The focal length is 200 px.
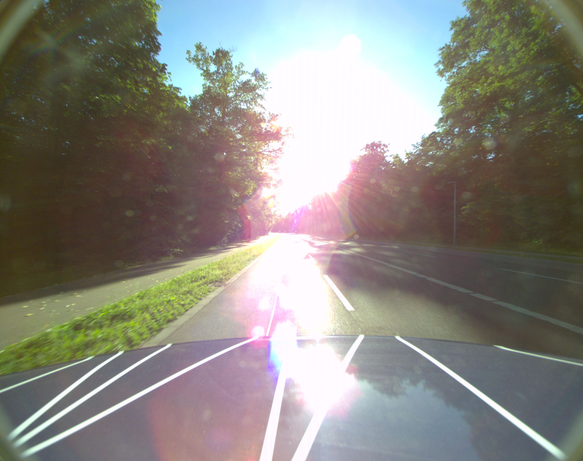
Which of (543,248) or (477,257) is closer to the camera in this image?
(477,257)

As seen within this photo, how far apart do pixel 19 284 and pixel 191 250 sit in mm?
10922

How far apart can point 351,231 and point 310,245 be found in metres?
33.2

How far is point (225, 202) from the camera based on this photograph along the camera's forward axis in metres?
17.3

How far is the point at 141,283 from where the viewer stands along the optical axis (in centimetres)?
695

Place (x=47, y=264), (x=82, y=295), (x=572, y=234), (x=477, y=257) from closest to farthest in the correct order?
1. (x=82, y=295)
2. (x=47, y=264)
3. (x=477, y=257)
4. (x=572, y=234)

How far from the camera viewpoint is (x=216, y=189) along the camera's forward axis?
56.3 ft

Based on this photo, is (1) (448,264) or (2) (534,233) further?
(2) (534,233)

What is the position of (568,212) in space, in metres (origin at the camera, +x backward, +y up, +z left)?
(-11.18, 1.12, -15.09)

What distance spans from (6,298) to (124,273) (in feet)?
10.8

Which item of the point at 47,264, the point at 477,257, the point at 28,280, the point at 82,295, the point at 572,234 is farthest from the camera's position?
the point at 572,234

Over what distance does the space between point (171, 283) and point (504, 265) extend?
12.2 metres

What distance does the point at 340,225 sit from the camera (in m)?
62.3

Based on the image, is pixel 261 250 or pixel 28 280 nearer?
pixel 28 280

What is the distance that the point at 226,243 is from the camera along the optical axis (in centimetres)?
2341

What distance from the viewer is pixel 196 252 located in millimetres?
15728

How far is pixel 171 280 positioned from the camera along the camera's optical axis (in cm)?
730

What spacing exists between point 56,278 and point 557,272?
1672 centimetres

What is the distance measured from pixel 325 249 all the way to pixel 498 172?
13.8 m

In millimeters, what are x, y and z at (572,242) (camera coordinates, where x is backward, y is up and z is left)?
(-11490, -562, -15692)

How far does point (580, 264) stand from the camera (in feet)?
26.1

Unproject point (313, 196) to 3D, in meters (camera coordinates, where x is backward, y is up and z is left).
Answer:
(-74.72, 13.12, -7.71)

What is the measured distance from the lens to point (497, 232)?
1730cm
